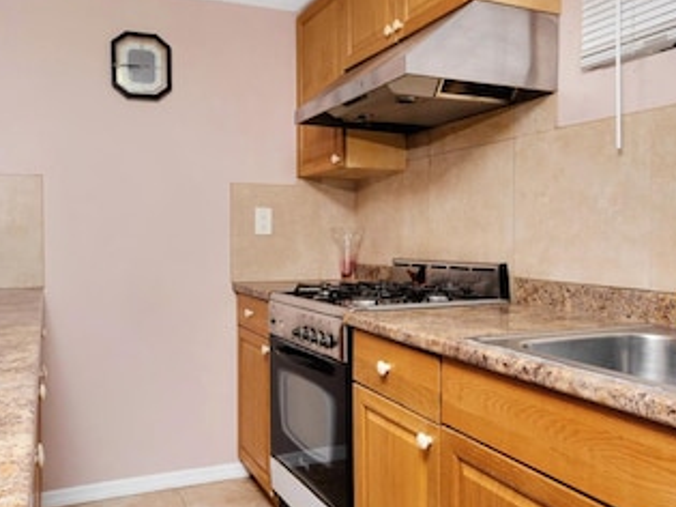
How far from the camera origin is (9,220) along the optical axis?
2.16 m

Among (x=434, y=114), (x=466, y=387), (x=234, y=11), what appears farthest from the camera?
(x=234, y=11)

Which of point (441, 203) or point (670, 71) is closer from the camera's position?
point (670, 71)

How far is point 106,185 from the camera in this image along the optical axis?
233cm

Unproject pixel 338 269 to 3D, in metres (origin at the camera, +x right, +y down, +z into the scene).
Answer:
(-0.02, 0.07, 2.86)

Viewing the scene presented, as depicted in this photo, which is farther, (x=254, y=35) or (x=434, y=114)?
(x=254, y=35)

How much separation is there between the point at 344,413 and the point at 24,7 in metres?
2.03

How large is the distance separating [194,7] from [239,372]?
1702 millimetres

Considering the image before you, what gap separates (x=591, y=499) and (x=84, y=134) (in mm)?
2162

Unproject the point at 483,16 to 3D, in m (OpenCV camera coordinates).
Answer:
(0.42, -0.71, 1.64)

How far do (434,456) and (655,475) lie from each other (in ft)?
1.75

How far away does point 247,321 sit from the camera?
2499 millimetres

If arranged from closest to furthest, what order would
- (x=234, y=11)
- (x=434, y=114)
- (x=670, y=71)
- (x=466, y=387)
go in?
(x=466, y=387), (x=670, y=71), (x=434, y=114), (x=234, y=11)

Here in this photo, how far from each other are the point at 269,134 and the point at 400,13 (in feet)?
3.17

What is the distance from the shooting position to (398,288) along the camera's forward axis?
221 centimetres

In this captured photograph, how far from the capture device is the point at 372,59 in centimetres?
210

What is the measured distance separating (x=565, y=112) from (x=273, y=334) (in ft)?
4.14

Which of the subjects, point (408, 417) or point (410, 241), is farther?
point (410, 241)

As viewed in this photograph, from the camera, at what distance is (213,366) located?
2.59 meters

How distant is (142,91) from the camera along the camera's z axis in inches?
92.5

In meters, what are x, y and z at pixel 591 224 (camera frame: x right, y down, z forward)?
(0.70, -0.09, 1.67)

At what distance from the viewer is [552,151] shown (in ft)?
5.83

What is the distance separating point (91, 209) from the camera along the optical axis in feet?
7.57
